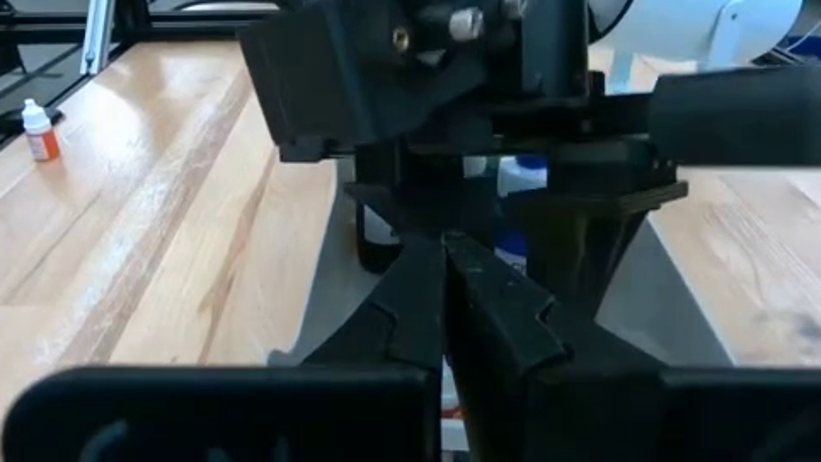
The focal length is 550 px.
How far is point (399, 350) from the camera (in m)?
0.061
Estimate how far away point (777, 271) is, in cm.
31.1
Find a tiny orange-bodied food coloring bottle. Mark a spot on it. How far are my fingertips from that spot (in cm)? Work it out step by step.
Where the fingertips would meet: pixel (441, 251), depth: about 10.9 cm
Tiny orange-bodied food coloring bottle: pixel (41, 138), depth: about 42.6 cm
Forward = object depth - fingertip depth = 42.6 - 10.9 = 31.7 cm
Right of the fingertips: about -27.9 cm
Down from the fingertips: about -3.3 cm
Total distance = sqrt(forward^2 + right^2 + down^2) = sqrt(31.7^2 + (-27.9)^2 + (-3.3)^2) = 42.4 cm
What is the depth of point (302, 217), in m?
0.365
